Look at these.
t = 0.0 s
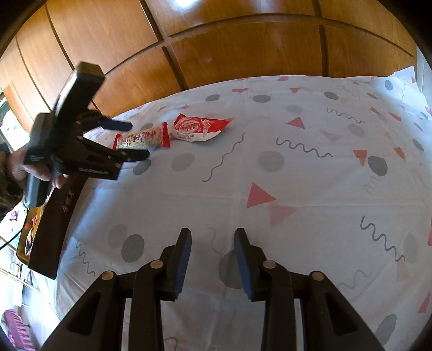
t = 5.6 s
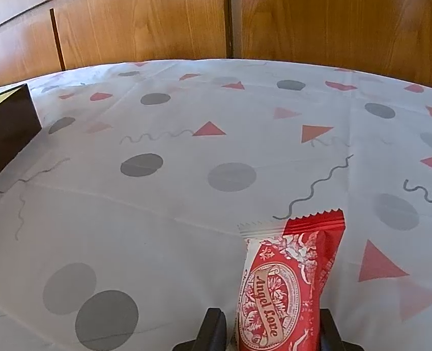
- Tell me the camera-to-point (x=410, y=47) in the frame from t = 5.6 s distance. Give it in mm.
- Looks like 347 millimeters.
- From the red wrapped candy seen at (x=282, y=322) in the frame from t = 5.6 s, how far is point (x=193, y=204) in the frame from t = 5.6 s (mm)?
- Somewhere around 98 millimeters.
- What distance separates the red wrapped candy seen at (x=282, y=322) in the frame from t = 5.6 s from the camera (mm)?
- Estimated at 96 millimeters.
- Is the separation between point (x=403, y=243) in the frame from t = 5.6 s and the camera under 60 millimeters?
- No.
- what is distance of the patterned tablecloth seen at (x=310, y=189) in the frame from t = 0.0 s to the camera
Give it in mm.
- Around 130 millimeters.
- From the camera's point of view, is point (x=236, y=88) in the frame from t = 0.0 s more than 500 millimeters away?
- No.
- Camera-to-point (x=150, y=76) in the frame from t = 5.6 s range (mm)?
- I'd estimate 389 millimeters.
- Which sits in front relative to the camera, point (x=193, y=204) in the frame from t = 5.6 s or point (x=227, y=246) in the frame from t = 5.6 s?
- Point (x=227, y=246) in the frame from t = 5.6 s is the nearer one.
